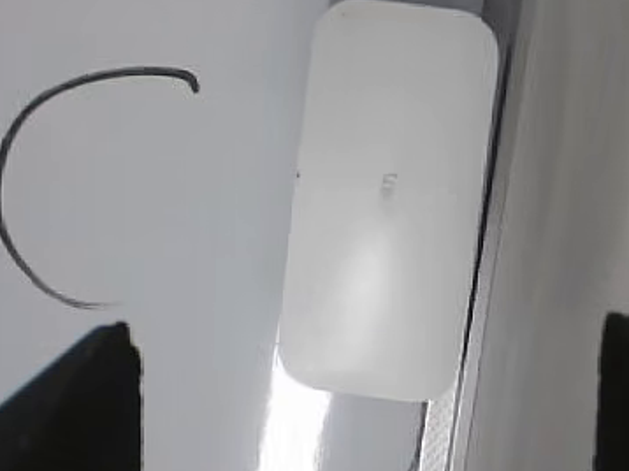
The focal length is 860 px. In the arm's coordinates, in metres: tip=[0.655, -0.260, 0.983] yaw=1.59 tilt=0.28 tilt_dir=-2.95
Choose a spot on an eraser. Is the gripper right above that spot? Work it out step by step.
Eraser: pixel (387, 201)
Spot straight below the gripper: (378, 201)
Gap right in the picture ≈ 0.003 m
Gap up in the picture ≈ 0.001 m
Picture right, in the arm's axes = (cos(yaw), sin(yaw)) = (cos(1.59), sin(1.59)) = (-0.019, 1.000)
Picture up, in the arm's axes = (-sin(yaw), cos(yaw)) = (-1.000, -0.019)
Move = gap right × picture right + gap up × picture up = 0.003 × (-0.019, 1.000) + 0.001 × (-1.000, -0.019) = (-0.001, 0.003) m
Target = tip + move = (0.655, -0.260) + (-0.001, 0.003) = (0.654, -0.257) m
Length of the move = √((-0.001)² + 0.003²) = 0.003 m
Lined up (within 0.02 m)? 0.003 < 0.02, so yes
